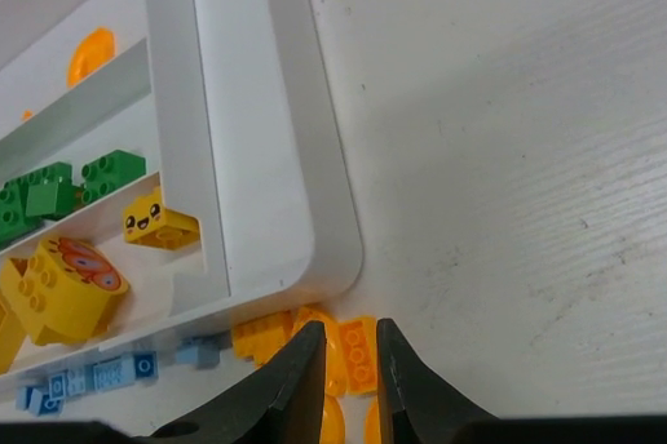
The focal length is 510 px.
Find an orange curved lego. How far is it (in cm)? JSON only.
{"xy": [97, 48], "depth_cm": 33.5}
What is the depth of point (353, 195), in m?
0.242
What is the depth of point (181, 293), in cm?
24.0
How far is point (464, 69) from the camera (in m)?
0.222
